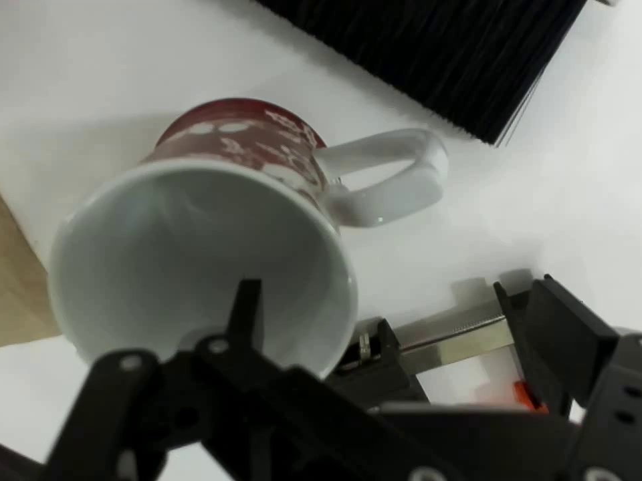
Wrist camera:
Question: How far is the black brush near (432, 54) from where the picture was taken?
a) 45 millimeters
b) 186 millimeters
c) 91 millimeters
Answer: b) 186 millimeters

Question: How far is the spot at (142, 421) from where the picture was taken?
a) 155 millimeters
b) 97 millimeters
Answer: b) 97 millimeters

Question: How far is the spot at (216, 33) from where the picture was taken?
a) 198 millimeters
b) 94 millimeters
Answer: a) 198 millimeters

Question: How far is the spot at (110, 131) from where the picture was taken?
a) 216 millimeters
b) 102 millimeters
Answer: a) 216 millimeters

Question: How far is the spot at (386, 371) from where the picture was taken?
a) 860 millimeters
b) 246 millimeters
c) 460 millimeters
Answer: b) 246 millimeters

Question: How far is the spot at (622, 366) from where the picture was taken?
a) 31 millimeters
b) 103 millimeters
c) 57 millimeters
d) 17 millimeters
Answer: b) 103 millimeters

